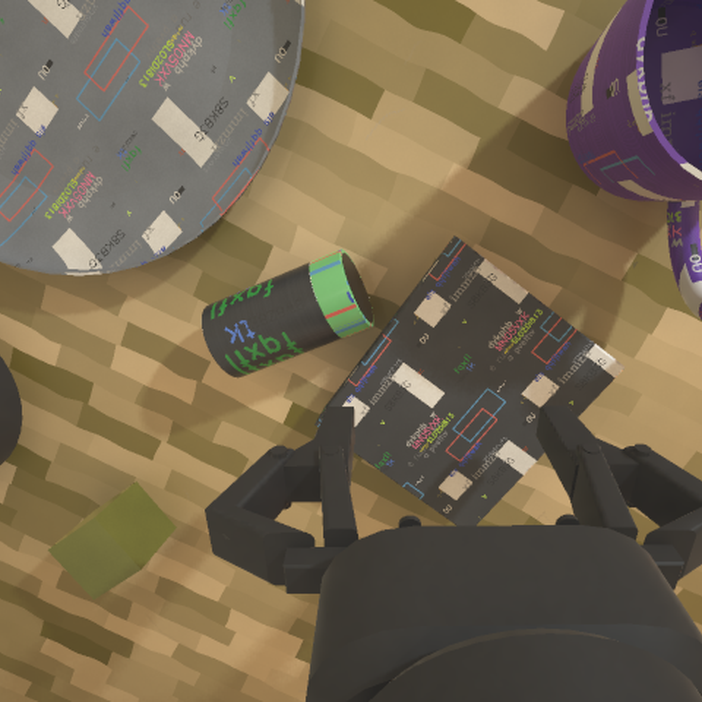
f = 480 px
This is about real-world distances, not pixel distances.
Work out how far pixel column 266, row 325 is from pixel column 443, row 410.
about 0.077 metres

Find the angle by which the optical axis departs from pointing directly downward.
about 17 deg

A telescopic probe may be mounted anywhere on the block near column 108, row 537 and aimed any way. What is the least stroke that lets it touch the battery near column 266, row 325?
about 0.092 metres

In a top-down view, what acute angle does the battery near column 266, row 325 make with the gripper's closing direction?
about 22 deg

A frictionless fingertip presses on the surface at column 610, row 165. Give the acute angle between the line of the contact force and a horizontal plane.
about 2 deg

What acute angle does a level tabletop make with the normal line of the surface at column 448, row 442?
about 90 deg

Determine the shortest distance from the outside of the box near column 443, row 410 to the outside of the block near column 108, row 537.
about 0.105 metres

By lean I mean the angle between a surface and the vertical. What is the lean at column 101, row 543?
about 90 deg

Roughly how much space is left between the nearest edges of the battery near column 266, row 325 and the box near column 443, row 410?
about 0.005 metres

